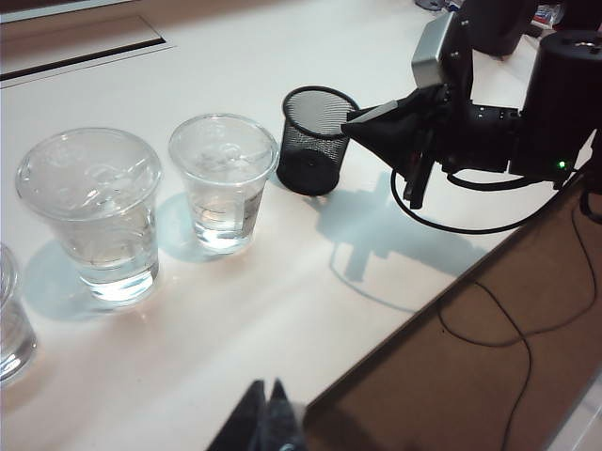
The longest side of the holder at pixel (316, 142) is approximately 130 millimeters.
